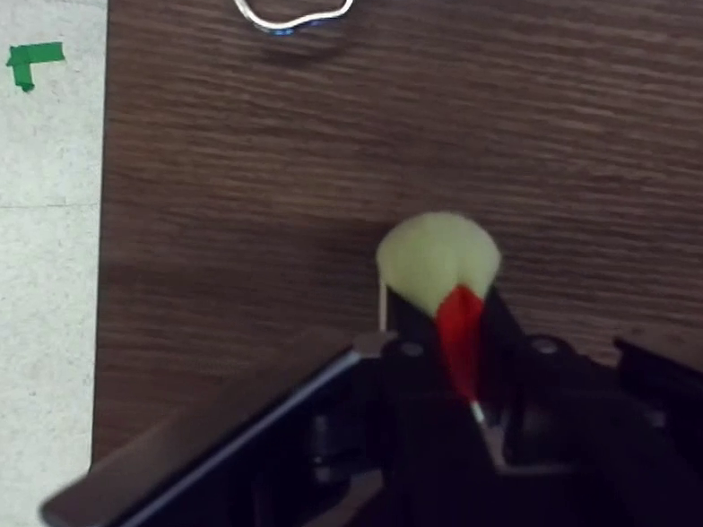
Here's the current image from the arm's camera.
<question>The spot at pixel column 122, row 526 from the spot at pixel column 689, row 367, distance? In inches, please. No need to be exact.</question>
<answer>4</answer>
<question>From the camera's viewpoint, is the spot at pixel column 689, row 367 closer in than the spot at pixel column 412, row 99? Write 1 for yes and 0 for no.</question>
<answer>1</answer>
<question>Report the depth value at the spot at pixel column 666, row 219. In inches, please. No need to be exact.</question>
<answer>7</answer>
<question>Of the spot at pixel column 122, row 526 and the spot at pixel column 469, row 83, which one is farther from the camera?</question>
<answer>spot at pixel column 469, row 83</answer>
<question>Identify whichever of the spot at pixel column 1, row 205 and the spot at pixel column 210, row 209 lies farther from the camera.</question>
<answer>spot at pixel column 1, row 205</answer>
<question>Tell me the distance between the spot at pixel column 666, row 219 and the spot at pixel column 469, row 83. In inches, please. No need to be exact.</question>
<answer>3</answer>
